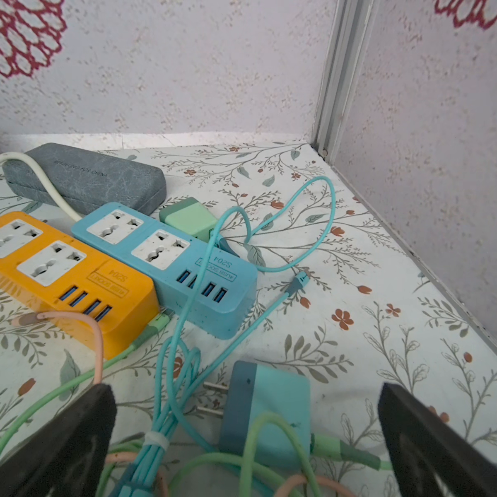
<question>What's the left-right and up-down distance between where the gripper is pointing and the grey case at <85, 178> in centimeters? Leave out the unit. Positive means right and up.</question>
<answer>[-17.3, 1.5]</answer>
<question>How far must you still advance to be level with the grey case at <85, 178> in centimeters? Leave out the unit.</question>
<answer>22.5</answer>
